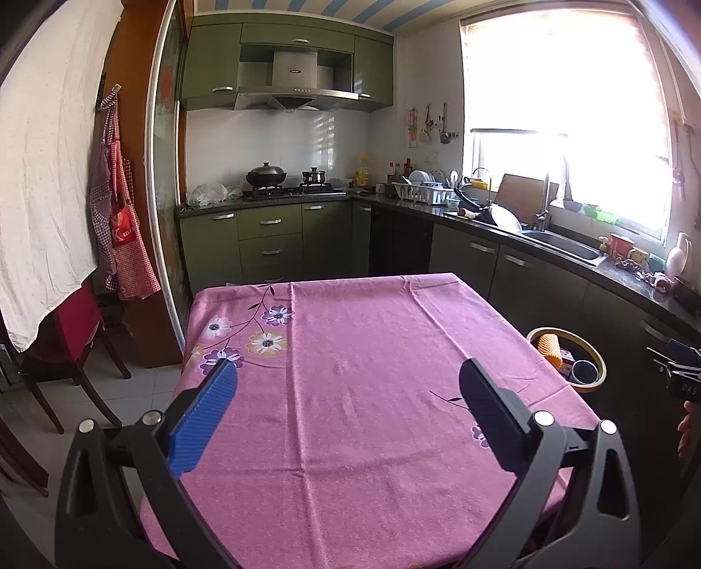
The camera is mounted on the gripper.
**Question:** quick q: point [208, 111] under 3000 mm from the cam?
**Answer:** Yes

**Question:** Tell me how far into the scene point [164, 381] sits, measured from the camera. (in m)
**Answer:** 1.181 m

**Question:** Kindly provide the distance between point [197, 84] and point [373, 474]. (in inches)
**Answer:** 87.3 in

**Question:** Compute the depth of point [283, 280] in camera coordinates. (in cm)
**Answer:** 200.0 cm

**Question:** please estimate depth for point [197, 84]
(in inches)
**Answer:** 50.1 in

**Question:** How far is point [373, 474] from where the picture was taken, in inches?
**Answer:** 8.9 in

